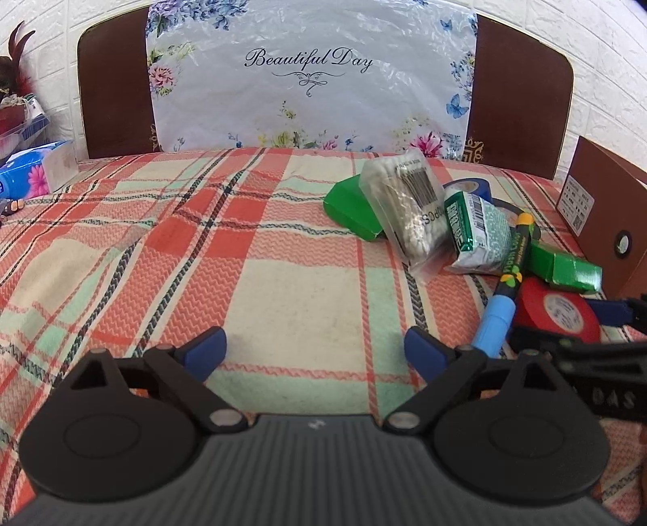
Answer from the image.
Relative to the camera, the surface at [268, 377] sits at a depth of 13.2 centimetres.
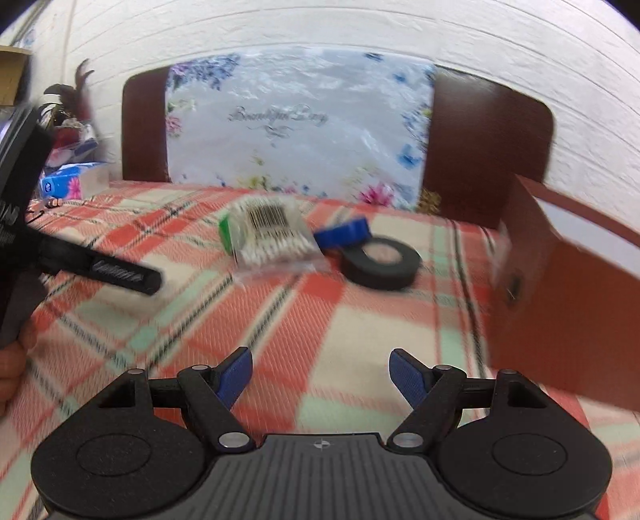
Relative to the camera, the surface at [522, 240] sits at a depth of 18.2 centimetres.
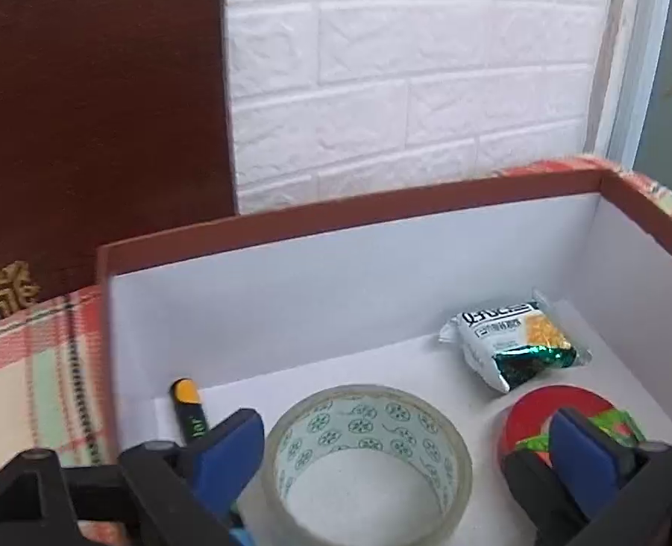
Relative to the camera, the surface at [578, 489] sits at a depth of 11.1 centimetres.
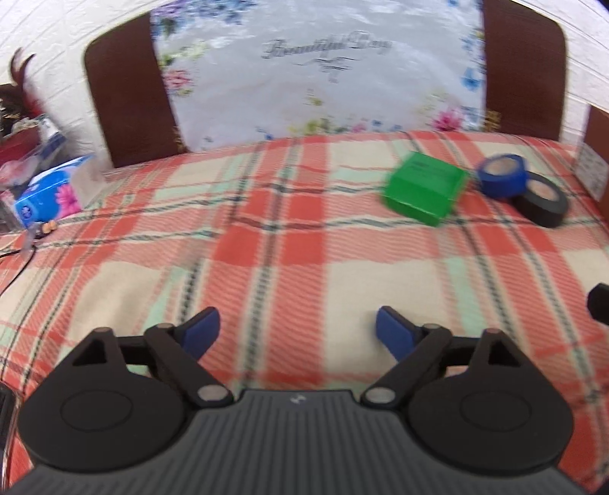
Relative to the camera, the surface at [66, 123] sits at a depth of 38.7 centimetres.
